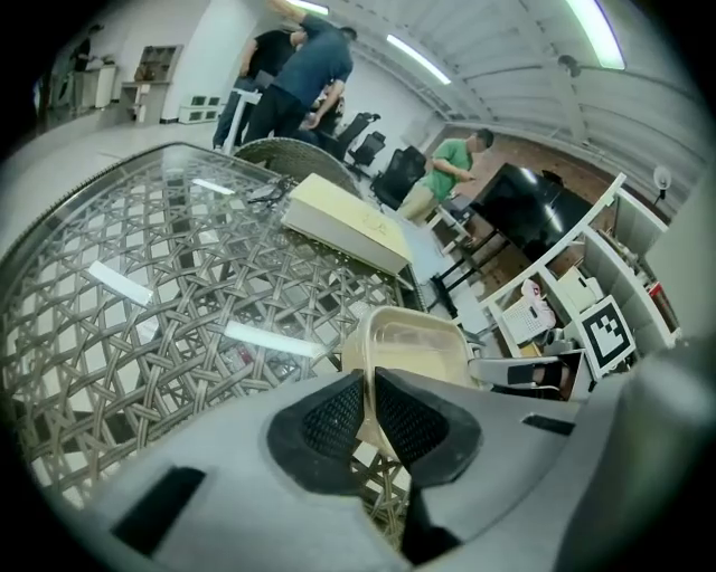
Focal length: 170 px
- The container @ x=410, y=345 and the spot at pixel x=412, y=272: which of them is farther from the lens? Reply in plain English.
- The spot at pixel x=412, y=272 is more distant.
- What distance separates the spot at pixel x=478, y=168 from the spot at pixel x=459, y=215? Reply in plain English.
- They're about 114.8 centimeters apart.
- As seen in the photo, which lies farther from the camera: the spot at pixel x=292, y=218 or the spot at pixel x=286, y=339? Reply in plain English.
- The farther one is the spot at pixel x=292, y=218.
